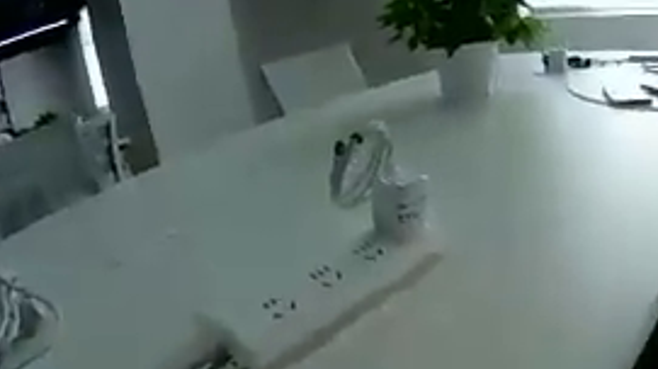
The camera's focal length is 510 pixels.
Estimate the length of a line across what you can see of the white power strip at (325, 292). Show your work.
True span ≈ 5.3 cm
Edge pixels: (312, 265), (341, 327)
Span in pixels = √((341 - 312)² + (327 - 265)²) = 68 px
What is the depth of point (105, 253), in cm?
64.0
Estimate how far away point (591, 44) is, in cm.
209.7
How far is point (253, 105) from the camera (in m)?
3.314
